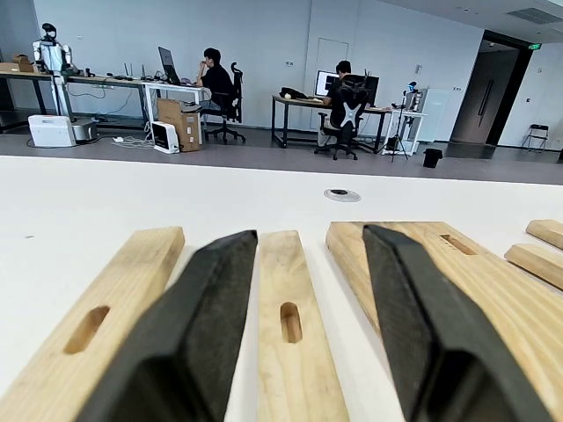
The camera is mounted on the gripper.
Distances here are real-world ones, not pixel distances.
The spot at x=356, y=329 and the spot at x=328, y=311 are 0.9 in apart.
The spot at x=342, y=330 and the spot at x=206, y=360 are 5.3 in apart.
The spot at x=413, y=265 and the spot at x=373, y=242 are 0.8 in apart.
From the lens, the spot at x=328, y=311 is about 7.6 in away.
